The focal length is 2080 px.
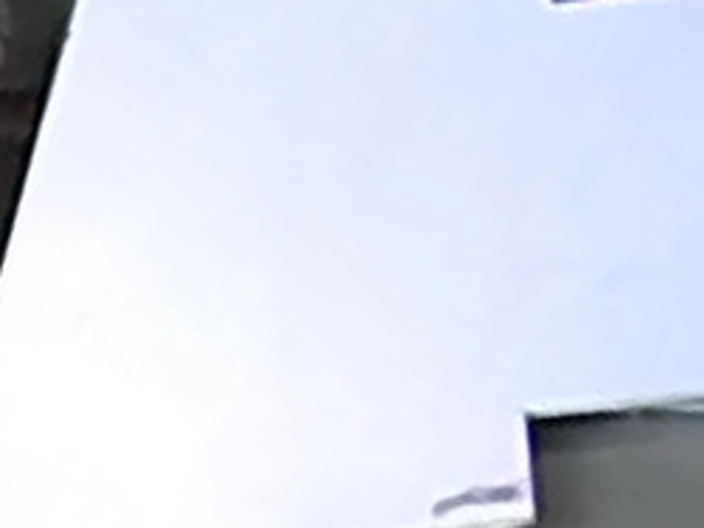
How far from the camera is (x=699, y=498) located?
2.382ft

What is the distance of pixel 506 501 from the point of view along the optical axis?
26.72 inches

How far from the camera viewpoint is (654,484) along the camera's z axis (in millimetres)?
729

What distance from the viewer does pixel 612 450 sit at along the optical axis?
72.7cm
